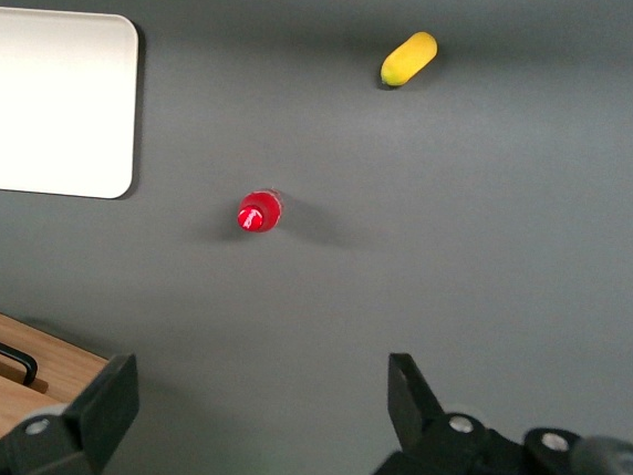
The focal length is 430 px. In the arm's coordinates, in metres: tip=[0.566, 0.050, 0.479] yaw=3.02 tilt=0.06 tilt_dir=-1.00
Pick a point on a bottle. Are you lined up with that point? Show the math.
Bottle: at (261, 206)
Where the gripper would land: (292, 223)
Offset right in the image ≈ -0.030 m
Offset up in the image ≈ 0.036 m
Image right, in the arm's axes = (cos(yaw), sin(yaw)) = (cos(3.02), sin(3.02)) = (-0.993, 0.121)
Image up, in the arm's axes = (-sin(yaw), cos(yaw)) = (-0.121, -0.993)
Move = offset right × image right + offset up × image up = -0.030 × (-0.993, 0.121) + 0.036 × (-0.121, -0.993) = (0.025, -0.039) m
New position = tip + move = (0.566, 0.050) + (0.025, -0.039) = (0.591, 0.011) m
Distance to move = √(0.025² + (-0.039)²) = 0.046 m
Lined up (within 0.02 m)? 0.046 ≥ 0.02, so no
